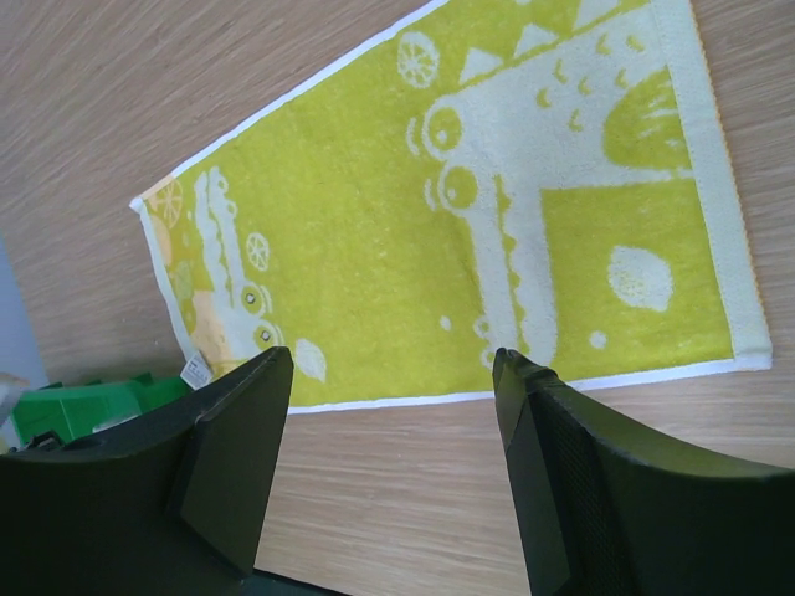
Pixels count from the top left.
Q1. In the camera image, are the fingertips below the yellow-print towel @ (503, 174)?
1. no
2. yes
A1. 2. yes

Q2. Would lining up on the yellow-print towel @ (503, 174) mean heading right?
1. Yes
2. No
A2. 1. Yes

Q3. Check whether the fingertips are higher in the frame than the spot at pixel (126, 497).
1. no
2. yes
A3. 2. yes

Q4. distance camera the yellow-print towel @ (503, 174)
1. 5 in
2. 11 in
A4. 2. 11 in

